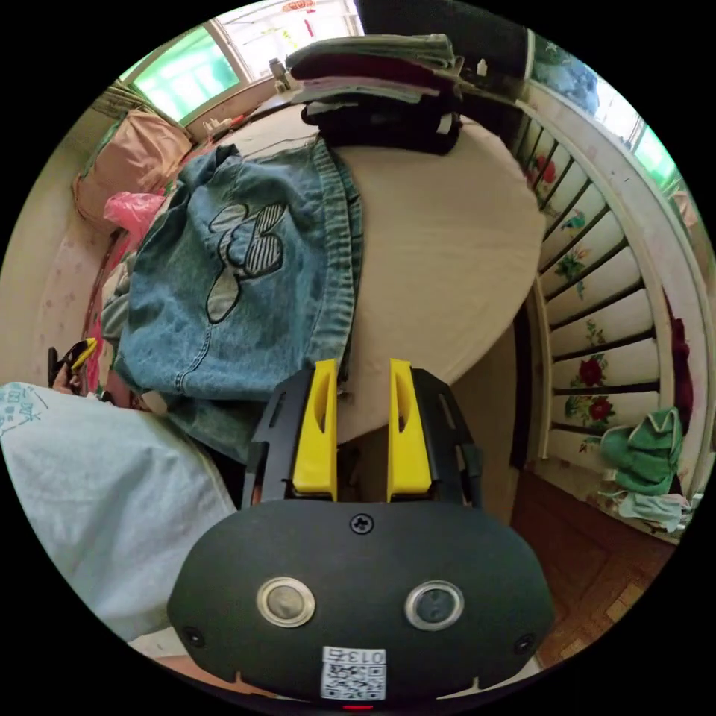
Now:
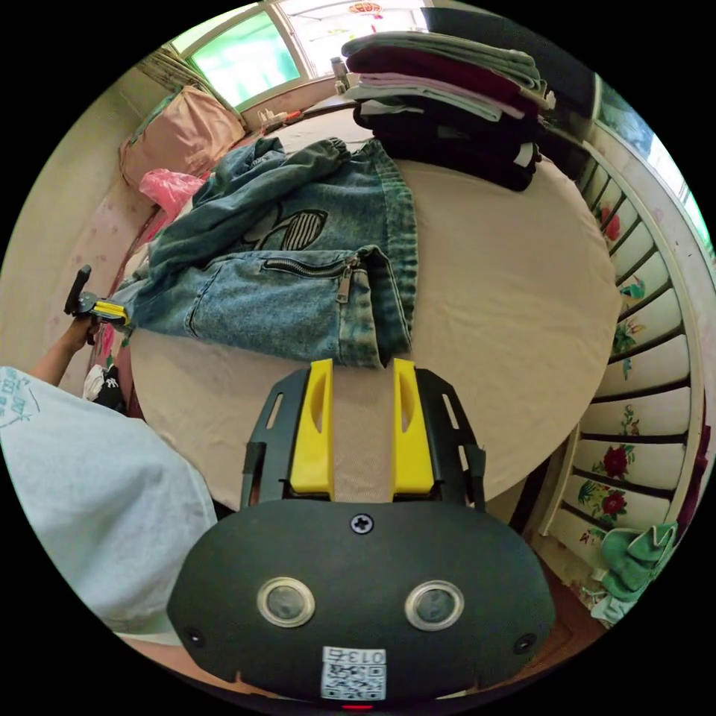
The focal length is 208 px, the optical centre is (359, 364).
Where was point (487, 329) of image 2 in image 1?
[420, 259]
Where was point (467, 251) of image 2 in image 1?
[397, 211]
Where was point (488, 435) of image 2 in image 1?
[439, 330]
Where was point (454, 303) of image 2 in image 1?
[392, 246]
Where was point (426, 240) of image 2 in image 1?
[365, 209]
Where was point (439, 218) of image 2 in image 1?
[373, 192]
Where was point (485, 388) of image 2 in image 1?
[427, 298]
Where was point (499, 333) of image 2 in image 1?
[430, 260]
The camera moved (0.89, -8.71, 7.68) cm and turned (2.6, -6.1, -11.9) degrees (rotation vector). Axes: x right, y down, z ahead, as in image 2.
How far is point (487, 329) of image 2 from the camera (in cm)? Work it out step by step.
Same point in image 1: (420, 259)
Lens distortion: too large to triangulate
Depth ≈ 22.1 cm
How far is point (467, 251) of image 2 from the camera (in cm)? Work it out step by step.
Same point in image 1: (397, 211)
Lens distortion: too large to triangulate
Depth ≈ 24.6 cm
